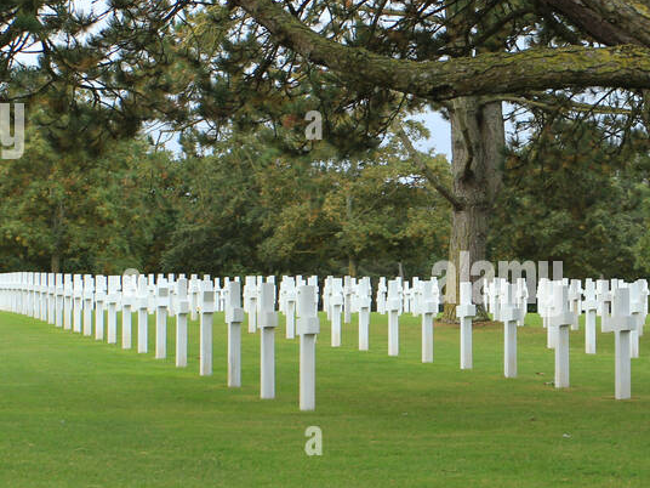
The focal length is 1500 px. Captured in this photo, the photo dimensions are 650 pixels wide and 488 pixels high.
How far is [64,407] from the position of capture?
15858 millimetres

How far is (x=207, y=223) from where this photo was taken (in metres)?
78.7

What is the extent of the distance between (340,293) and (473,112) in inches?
299

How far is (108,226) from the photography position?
6727 centimetres

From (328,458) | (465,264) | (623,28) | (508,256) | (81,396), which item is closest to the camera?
(328,458)

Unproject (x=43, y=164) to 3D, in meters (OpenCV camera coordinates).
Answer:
(-9.57, -2.67, 53.01)

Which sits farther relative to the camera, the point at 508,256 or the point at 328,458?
the point at 508,256

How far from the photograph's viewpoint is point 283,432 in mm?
13284

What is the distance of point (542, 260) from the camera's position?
66295mm

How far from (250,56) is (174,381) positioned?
174 inches

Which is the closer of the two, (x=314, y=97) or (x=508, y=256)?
(x=314, y=97)

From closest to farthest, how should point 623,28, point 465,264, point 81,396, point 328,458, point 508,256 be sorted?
point 328,458, point 623,28, point 81,396, point 465,264, point 508,256

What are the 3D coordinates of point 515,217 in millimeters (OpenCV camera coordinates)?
(8559, -1191, 66927)

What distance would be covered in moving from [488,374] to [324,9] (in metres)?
6.15

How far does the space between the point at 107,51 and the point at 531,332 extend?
2332 centimetres

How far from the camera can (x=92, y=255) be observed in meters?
71.0

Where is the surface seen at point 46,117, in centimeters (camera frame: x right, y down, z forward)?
(-333, -152, 1875)

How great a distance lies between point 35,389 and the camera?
60.1ft

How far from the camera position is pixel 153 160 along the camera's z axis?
220 feet

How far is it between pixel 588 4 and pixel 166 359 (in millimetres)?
12558

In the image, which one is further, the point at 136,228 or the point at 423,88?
the point at 136,228

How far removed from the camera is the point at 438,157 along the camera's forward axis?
7070 centimetres

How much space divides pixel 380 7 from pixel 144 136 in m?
3.46
